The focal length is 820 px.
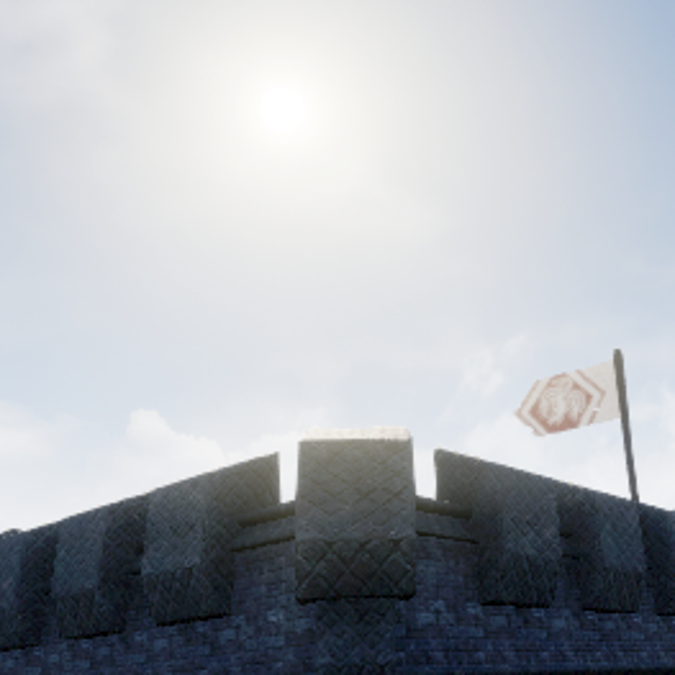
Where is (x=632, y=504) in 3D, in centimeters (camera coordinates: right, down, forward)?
(510, 297, 1334)

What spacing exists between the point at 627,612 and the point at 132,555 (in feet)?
25.7

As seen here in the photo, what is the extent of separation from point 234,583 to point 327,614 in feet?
6.47

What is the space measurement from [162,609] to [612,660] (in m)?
6.86

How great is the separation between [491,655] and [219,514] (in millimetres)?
4048

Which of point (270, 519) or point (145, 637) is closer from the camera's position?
point (270, 519)

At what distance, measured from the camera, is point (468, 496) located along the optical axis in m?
11.4

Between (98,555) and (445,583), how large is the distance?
5.33 m

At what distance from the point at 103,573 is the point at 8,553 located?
10.2 feet

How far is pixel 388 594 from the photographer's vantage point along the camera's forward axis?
9.47 meters

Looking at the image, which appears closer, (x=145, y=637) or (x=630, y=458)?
(x=145, y=637)

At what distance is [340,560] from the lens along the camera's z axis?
31.2 feet

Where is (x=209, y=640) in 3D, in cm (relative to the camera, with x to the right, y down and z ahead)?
(-155, 404, 1113)

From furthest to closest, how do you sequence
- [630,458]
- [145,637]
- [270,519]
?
[630,458] → [145,637] → [270,519]

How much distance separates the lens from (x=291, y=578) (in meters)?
10.3

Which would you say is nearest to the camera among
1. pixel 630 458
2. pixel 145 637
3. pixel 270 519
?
pixel 270 519

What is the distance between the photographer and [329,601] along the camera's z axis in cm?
955

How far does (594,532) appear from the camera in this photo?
12486mm

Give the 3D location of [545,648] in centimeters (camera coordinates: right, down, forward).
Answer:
(304, 456, 1141)

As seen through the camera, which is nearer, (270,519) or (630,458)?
(270,519)

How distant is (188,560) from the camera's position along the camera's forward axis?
36.3ft

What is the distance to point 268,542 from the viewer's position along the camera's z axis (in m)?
10.7

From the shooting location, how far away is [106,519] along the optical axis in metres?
13.0
